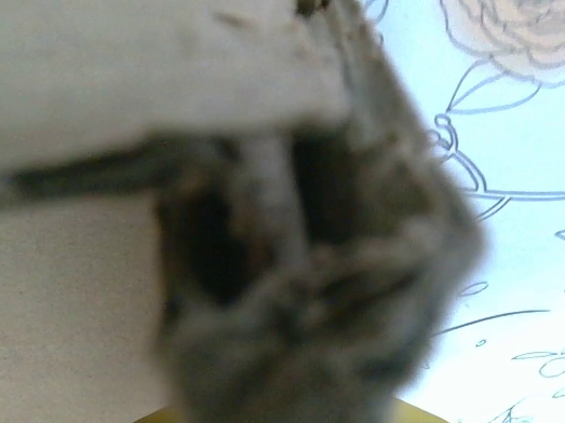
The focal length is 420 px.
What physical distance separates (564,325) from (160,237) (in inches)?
3.98

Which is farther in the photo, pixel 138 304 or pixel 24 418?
pixel 24 418

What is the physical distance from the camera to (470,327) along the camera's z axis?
0.345 feet

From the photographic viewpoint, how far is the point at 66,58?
66 mm

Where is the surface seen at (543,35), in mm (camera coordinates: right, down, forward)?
(43, -29, 71)

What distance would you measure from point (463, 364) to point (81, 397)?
107 mm

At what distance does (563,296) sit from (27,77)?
12.1 centimetres

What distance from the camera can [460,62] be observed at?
2.85 inches

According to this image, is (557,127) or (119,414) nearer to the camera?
(557,127)

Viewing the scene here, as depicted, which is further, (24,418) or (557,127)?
(24,418)

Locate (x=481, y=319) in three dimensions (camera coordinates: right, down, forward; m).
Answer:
(0.049, 0.027, 0.104)

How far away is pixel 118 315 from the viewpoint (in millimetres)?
97

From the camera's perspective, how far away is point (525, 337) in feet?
0.353

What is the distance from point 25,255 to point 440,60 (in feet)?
0.297

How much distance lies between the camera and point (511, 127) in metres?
0.079

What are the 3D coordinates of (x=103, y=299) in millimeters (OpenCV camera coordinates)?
(-41, 20, 95)

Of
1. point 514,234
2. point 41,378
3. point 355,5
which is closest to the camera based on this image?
point 355,5

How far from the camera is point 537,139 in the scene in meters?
0.080

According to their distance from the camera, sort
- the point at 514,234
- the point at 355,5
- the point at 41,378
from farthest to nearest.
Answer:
the point at 41,378 → the point at 514,234 → the point at 355,5

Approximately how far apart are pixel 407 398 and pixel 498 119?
0.081 meters

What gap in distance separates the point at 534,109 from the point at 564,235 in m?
0.032

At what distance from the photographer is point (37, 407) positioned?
120 millimetres

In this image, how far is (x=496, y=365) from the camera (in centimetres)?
11.3
